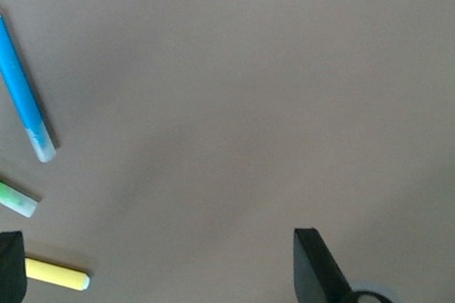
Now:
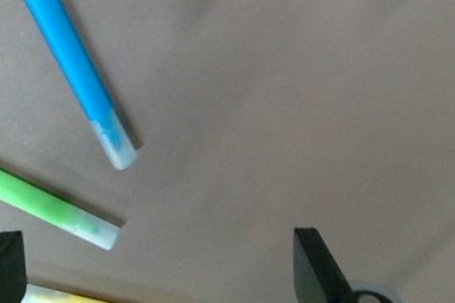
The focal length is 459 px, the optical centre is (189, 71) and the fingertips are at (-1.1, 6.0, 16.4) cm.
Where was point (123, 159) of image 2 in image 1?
[46, 155]
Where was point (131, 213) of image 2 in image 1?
[47, 192]
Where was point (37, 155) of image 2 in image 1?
out of view
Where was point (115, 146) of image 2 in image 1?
[41, 146]
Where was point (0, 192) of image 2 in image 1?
out of view
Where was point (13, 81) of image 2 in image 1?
out of view
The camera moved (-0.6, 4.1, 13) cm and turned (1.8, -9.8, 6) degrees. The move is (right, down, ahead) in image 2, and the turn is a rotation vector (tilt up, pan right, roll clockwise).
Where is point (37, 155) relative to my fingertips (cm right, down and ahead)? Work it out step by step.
Same point in image 1: out of view, so can't triangulate
Estimated depth ≈ 27.2 cm
Right of the camera = (x − centre x) × depth ÷ focal length = (37 − 189) × 27.2 ÷ 459 = -9.0 cm
Down from the camera = (y − centre y) × depth ÷ focal length = (155 − 71) × 27.2 ÷ 459 = 5.0 cm
Offset = (right, down, depth) − fingertips = (-9.0, 5.0, 27.2) − (-1.1, 6.0, 16.4) = (-7.9, -1.0, 10.8) cm
Would closing now pinch that exact spot? no
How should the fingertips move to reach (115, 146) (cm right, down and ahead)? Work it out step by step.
Same point in image 1: (41, 146)
Lens distortion: small, but the parallax is too slight for a reliable depth
Estimated depth ≈ 25.9 cm
Right of the camera = (x − centre x) × depth ÷ focal length = (115 − 189) × 25.9 ÷ 459 = -4.2 cm
Down from the camera = (y − centre y) × depth ÷ focal length = (146 − 71) × 25.9 ÷ 459 = 4.2 cm
Offset = (right, down, depth) − fingertips = (-4.2, 4.2, 25.9) − (-1.1, 6.0, 16.4) = (-3.1, -1.8, 9.5) cm
Would closing now pinch that exact spot? no
